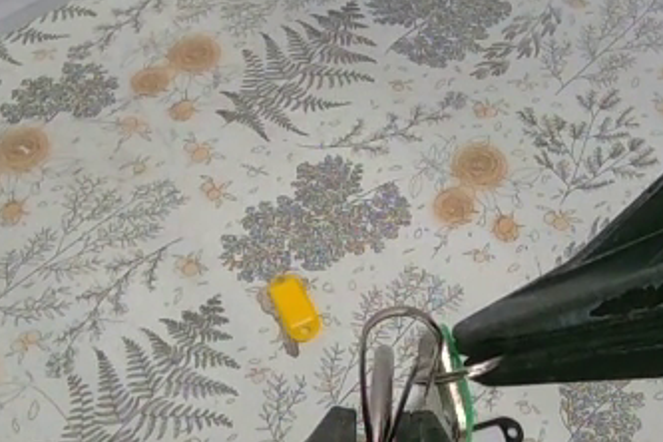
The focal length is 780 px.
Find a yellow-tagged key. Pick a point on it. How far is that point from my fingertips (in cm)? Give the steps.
Where the fingertips would meet: at (371, 426), depth ~ 14.9 cm
Yellow-tagged key: at (295, 309), depth ~ 48.8 cm
Forward = object depth - fingertip depth = 48.8 - 14.9 = 33.9 cm
Right of the fingertips ~ -5.6 cm
Down from the fingertips ~ -3.1 cm
Distance = sqrt(forward**2 + right**2 + down**2) = sqrt(33.9**2 + (-5.6)**2 + (-3.1)**2) = 34.5 cm
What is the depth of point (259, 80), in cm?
58.1
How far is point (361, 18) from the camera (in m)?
0.615
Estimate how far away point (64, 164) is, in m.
0.541
